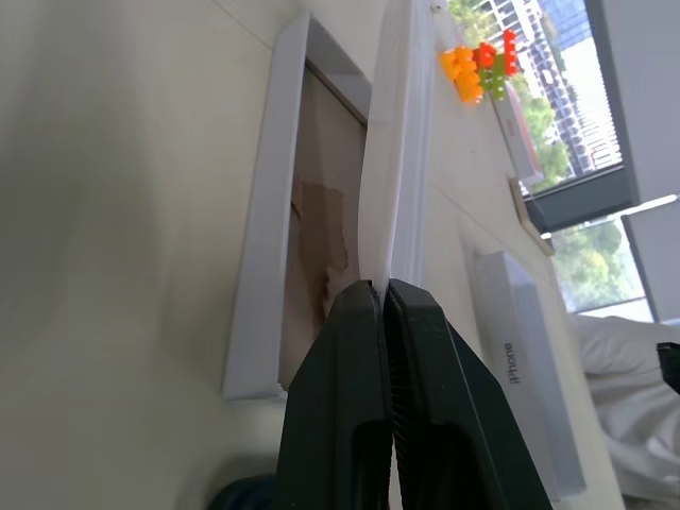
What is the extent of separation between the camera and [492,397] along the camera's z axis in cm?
6.3

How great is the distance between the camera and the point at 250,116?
0.507ft

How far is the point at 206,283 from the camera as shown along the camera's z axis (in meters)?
0.118

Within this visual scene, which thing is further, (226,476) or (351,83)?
(351,83)

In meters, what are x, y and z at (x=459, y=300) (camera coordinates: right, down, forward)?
(0.082, 0.029, 0.288)

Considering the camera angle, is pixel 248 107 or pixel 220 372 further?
pixel 248 107

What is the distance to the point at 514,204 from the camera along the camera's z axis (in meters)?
0.556

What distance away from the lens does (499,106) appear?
2.080 feet

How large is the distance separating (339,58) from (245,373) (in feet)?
0.557

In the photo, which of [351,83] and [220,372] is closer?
[220,372]

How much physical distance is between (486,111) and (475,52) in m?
0.108

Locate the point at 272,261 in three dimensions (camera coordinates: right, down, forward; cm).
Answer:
(-2.0, 0.1, 12.7)

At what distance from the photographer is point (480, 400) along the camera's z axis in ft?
0.204

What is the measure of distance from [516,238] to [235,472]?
47.3 cm

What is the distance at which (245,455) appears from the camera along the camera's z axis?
11.2cm

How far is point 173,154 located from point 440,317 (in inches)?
3.62

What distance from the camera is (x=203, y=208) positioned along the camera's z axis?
0.410 ft

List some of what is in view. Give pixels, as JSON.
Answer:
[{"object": "white lid", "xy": [395, 159]}]
